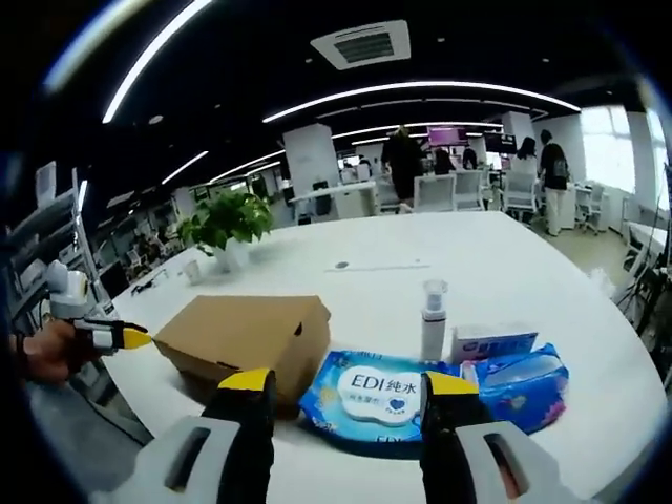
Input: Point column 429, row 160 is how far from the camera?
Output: 258.5 centimetres
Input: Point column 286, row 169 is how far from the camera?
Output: 546.9 centimetres
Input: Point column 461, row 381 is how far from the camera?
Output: 8.4 centimetres
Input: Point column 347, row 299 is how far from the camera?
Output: 46.7 centimetres
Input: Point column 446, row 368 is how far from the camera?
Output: 22.0 centimetres
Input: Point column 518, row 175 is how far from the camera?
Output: 208.0 centimetres
